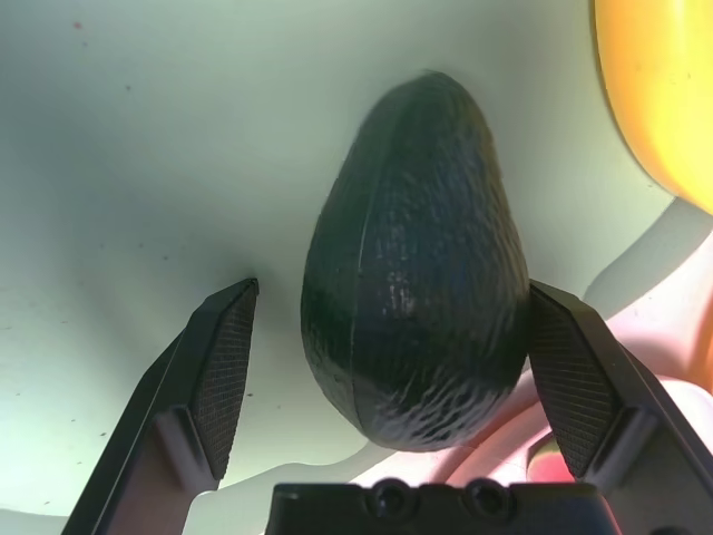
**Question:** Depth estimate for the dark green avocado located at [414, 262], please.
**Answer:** ~9.5 cm

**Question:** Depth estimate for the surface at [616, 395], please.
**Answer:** ~7.7 cm

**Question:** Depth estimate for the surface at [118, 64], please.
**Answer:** ~10.3 cm

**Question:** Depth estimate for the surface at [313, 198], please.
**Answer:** ~12.9 cm

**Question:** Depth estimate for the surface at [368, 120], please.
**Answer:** ~12.2 cm

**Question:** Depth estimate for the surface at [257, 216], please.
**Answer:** ~12.5 cm

